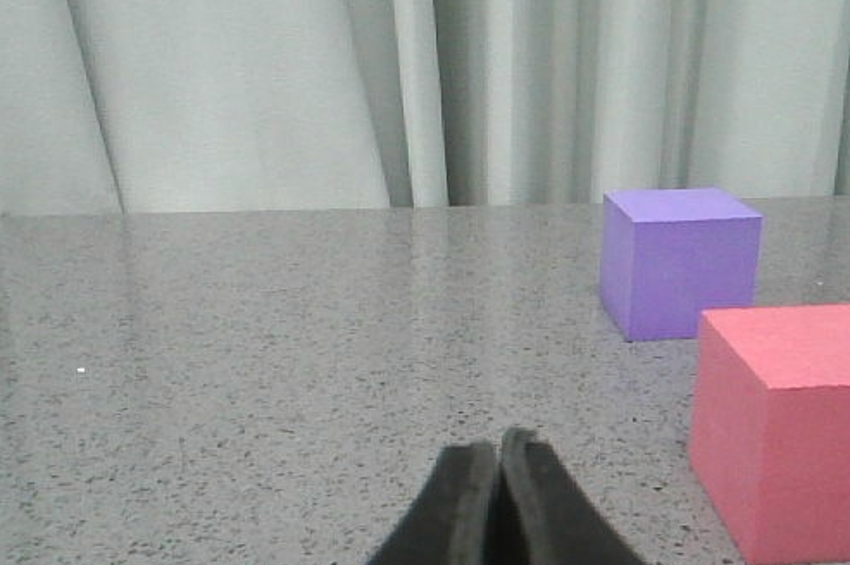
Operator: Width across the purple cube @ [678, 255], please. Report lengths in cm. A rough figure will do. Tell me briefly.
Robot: Edge to edge, the purple cube @ [678, 255] spans 8 cm.
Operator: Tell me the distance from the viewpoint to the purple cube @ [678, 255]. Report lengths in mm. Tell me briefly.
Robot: The purple cube @ [678, 255] has a depth from the camera of 392 mm.
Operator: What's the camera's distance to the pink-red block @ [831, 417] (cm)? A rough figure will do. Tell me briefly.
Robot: Measured from the camera, the pink-red block @ [831, 417] is 23 cm away.
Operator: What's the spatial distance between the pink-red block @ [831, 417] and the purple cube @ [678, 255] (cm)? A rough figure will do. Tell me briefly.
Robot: A string stretched from the pink-red block @ [831, 417] to the purple cube @ [678, 255] would measure 17 cm.
